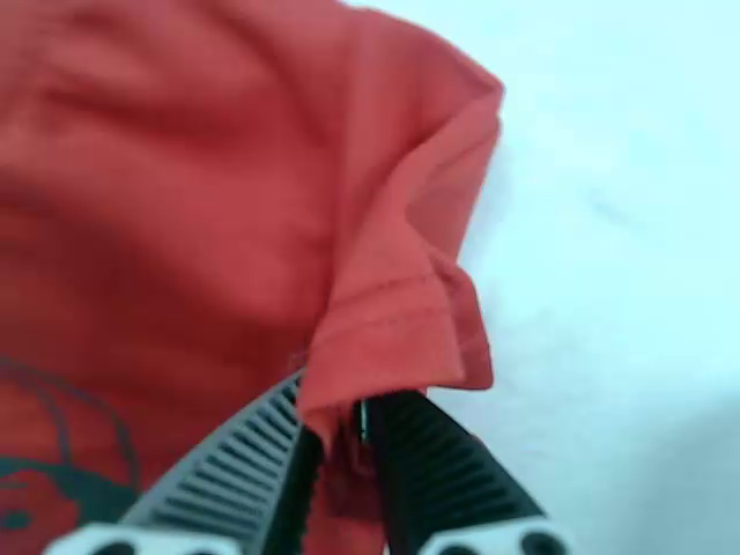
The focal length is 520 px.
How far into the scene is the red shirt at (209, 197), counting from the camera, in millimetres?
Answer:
129 mm.
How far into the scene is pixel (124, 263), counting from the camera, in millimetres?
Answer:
131 mm.
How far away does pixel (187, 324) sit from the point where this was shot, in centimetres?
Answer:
13.6 cm.
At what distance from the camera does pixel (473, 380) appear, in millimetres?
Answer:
135 mm.
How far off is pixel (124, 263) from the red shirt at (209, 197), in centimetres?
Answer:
2.7 cm.
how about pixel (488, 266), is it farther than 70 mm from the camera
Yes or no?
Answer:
Yes.
